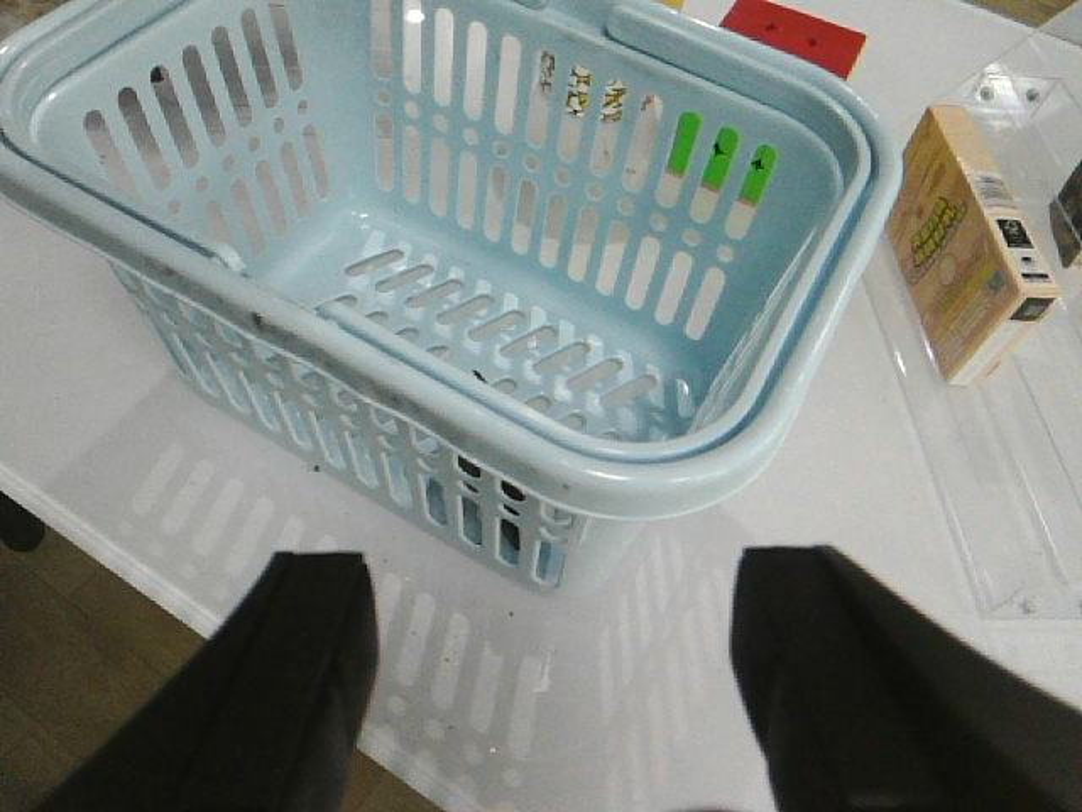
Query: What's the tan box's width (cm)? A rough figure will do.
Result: 8 centimeters
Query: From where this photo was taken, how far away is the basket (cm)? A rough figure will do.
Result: 50 centimeters
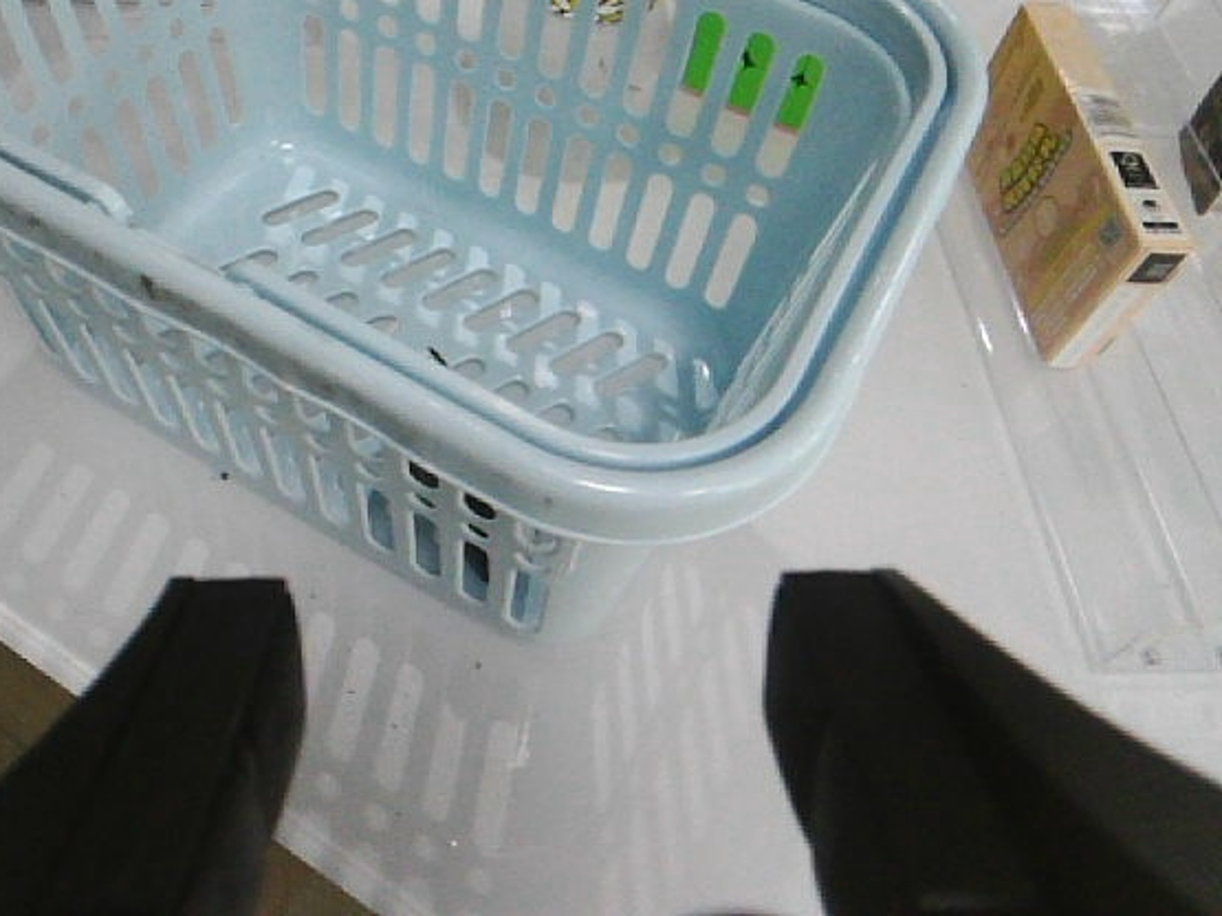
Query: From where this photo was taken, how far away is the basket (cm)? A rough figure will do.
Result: 49 centimeters
